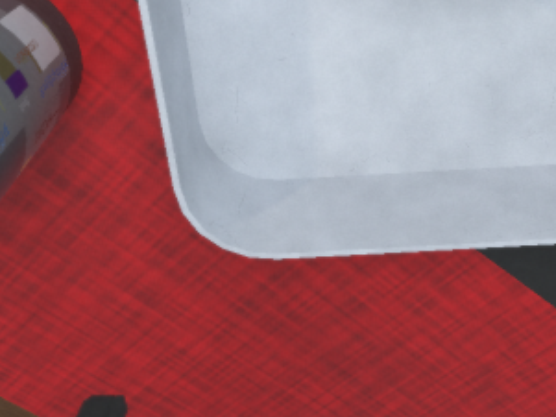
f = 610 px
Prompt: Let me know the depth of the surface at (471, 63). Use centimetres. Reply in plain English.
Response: The estimated depth of the surface at (471, 63) from the camera is 21.9 centimetres.

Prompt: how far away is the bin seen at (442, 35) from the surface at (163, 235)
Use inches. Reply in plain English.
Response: The bin seen at (442, 35) lies at a distance from the surface at (163, 235) of about 5.7 inches.

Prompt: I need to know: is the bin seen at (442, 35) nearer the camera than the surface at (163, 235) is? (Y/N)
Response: Y

